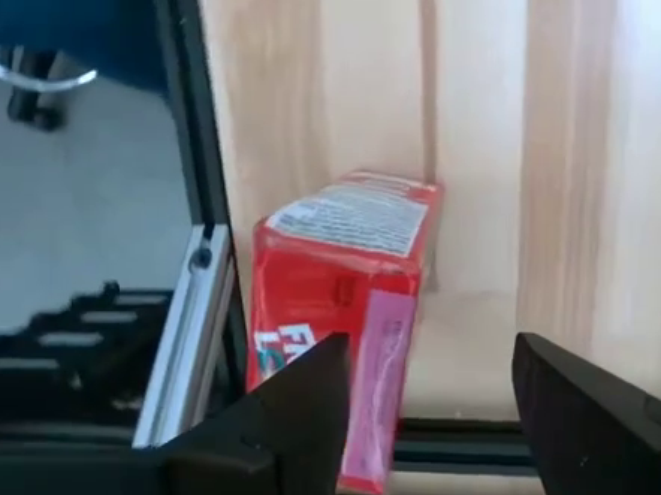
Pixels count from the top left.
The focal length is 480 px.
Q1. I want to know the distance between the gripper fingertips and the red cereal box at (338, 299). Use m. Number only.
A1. 0.026

